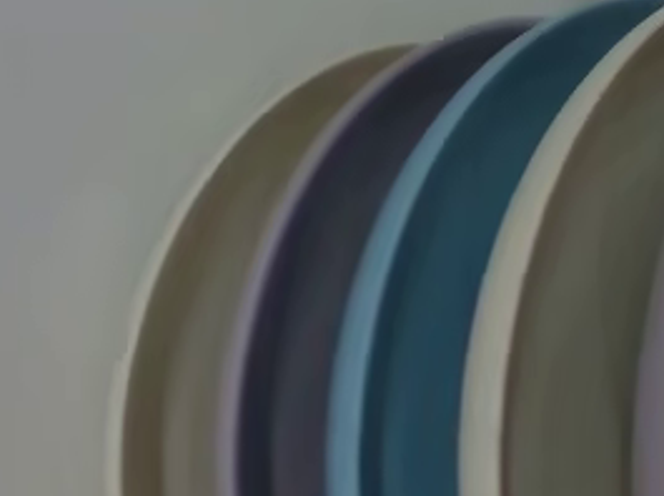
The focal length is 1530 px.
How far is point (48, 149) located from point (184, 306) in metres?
0.058

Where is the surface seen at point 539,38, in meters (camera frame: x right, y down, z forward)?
(0.043, -0.044, 0.317)

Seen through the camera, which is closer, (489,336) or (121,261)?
(489,336)

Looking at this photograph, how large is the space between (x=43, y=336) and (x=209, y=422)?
0.061 metres

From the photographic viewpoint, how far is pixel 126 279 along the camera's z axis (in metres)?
0.388

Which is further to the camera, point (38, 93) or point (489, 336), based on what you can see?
point (38, 93)

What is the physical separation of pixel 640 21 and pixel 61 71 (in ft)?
0.459

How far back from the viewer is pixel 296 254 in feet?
1.065

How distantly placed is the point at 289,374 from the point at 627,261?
79mm

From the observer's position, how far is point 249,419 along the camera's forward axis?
318 millimetres

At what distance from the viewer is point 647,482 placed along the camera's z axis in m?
0.239

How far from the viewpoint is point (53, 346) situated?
1.236 feet

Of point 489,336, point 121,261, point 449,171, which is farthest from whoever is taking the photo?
point 121,261

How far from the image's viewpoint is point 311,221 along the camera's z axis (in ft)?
1.071

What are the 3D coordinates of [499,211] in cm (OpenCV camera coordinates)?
(3.3, -0.7, 30.1)

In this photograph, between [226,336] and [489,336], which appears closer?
[489,336]

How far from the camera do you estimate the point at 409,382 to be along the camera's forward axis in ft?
0.953

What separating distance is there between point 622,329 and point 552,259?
0.021m

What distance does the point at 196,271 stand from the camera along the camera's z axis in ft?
1.136

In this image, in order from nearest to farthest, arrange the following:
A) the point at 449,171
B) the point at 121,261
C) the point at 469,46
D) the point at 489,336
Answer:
the point at 489,336, the point at 449,171, the point at 469,46, the point at 121,261

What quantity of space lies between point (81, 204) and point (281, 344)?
8.2 cm

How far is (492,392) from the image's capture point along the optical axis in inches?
10.32

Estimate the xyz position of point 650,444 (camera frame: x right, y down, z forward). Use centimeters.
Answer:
(5.0, 3.1, 23.8)
